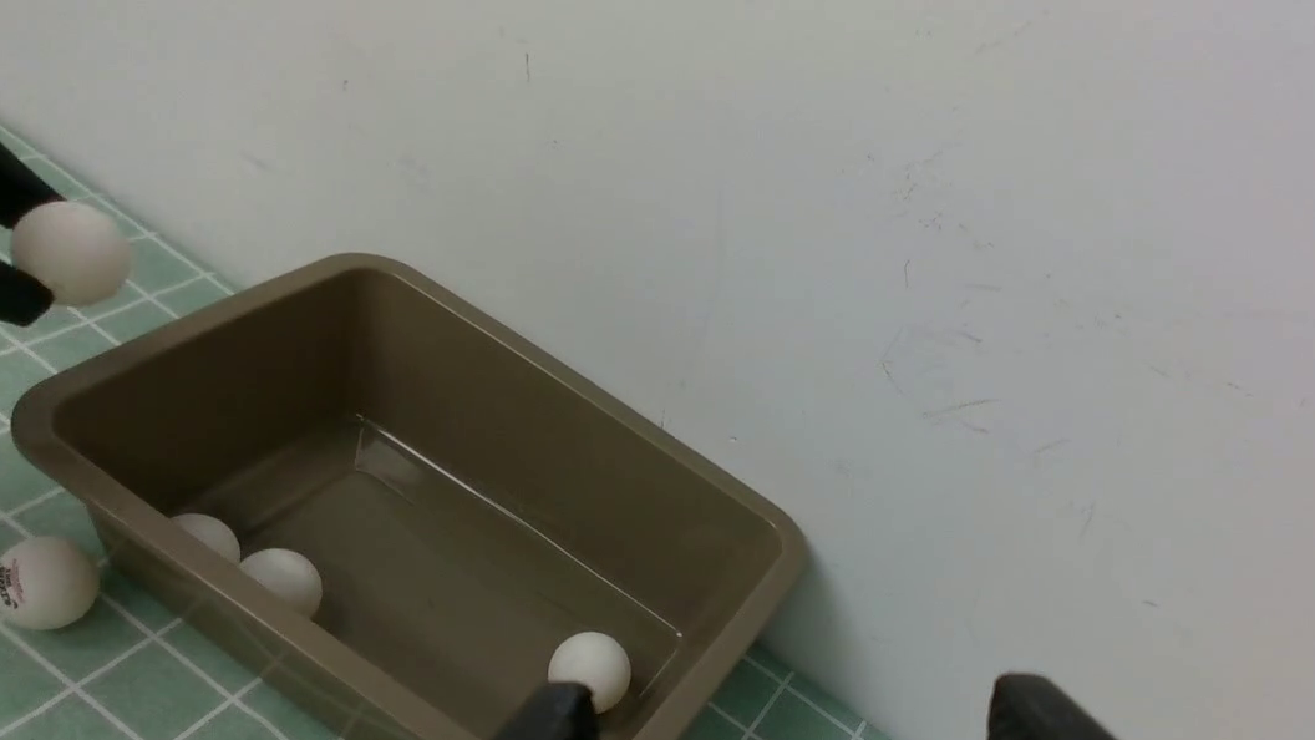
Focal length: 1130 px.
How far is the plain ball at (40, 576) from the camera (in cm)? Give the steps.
True size ≈ 4.0 cm
Edges: (23, 542), (65, 626)
Size in pixels = √((65 − 23)² + (626 − 542)²) = 94 px
Depth = focal length × true size / size in pixels = 1130 × 4.0 / 94 = 48.1 cm
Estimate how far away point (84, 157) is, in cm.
73.2
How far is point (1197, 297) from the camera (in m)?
0.458
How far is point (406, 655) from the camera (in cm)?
56.1
